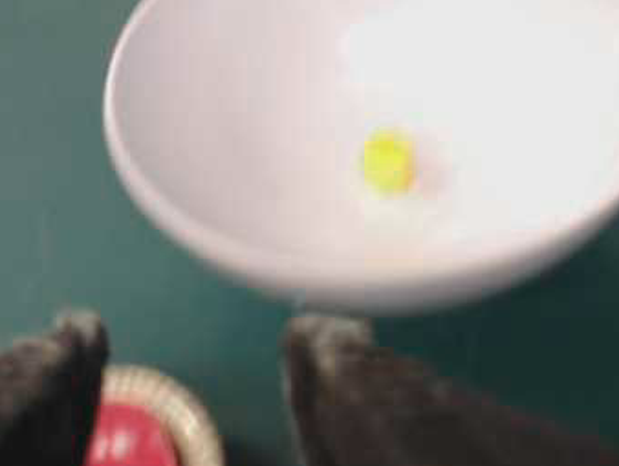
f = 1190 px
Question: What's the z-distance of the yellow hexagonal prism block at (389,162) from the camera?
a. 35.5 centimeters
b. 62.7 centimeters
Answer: a

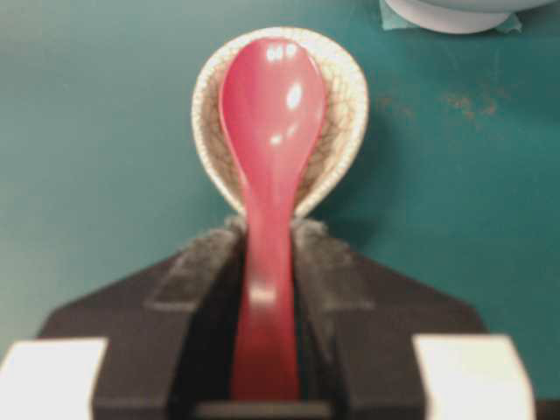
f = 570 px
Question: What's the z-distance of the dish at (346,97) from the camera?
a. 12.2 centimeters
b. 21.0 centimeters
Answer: b

